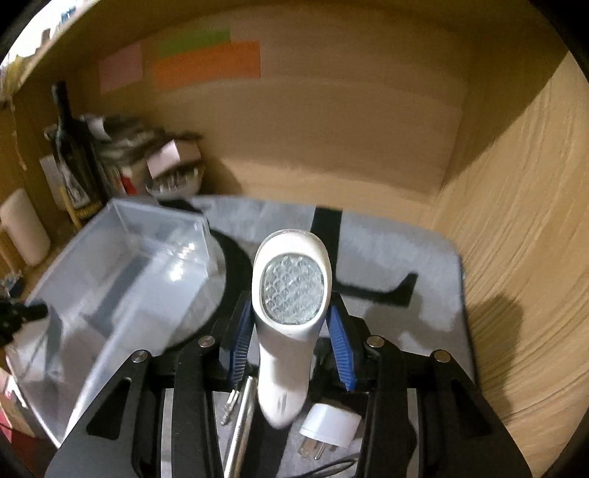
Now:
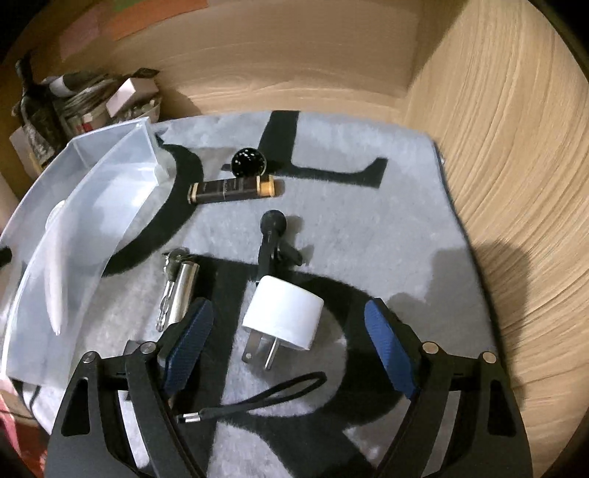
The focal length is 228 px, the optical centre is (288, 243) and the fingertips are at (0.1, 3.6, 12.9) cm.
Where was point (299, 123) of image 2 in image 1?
[342, 227]
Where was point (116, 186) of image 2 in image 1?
[165, 270]
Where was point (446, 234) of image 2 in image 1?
[457, 348]
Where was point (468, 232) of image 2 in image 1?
[476, 346]
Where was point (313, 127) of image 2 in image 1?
[356, 233]
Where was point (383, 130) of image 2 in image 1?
[418, 244]
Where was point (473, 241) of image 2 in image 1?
[478, 353]
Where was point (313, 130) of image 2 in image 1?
[355, 237]
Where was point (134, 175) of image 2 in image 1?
[183, 264]
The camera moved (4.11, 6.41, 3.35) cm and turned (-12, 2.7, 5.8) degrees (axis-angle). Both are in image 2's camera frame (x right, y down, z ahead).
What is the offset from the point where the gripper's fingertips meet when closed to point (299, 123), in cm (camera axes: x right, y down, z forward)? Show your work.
Same point in image 1: (342, 227)
Lens distortion: too large to triangulate
Depth by eye: about 27.1 cm
Right of the camera: about 1.5 cm
Down from the camera: about -15.9 cm
Offset = (right, down, depth) - fingertips = (1.5, -15.9, 27.1) - (0.1, 3.6, 12.9) = (1.4, -19.5, 14.2) cm
Between the fingers? no
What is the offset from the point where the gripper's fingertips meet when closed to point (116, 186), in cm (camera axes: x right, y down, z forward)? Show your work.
Same point in image 1: (165, 270)
Lens distortion: too large to triangulate
Depth by eye: about 21.8 cm
Right of the camera: about -21.5 cm
Down from the camera: about -7.1 cm
Offset = (right, down, depth) - fingertips = (-21.5, -7.1, 21.8) - (0.1, 3.6, 12.9) = (-21.6, -10.7, 8.9) cm
Between the fingers? no
